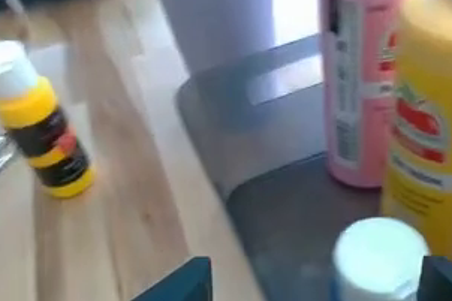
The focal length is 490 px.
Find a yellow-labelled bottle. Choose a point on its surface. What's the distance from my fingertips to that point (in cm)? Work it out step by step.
Where the fingertips would meet: at (324, 272), depth ≈ 10.9 cm
Yellow-labelled bottle: at (23, 99), depth ≈ 26.1 cm
Ahead = object depth - fingertip depth = 26.1 - 10.9 = 15.2 cm
Right of the fingertips ≈ -14.8 cm
Down from the fingertips ≈ -6.7 cm
Straight-line distance = √(ahead² + right² + down²) = √(15.2² + (-14.8)² + (-6.7)²) = 22.2 cm
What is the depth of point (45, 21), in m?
0.485
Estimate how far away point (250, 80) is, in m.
0.262
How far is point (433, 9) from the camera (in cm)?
15.2
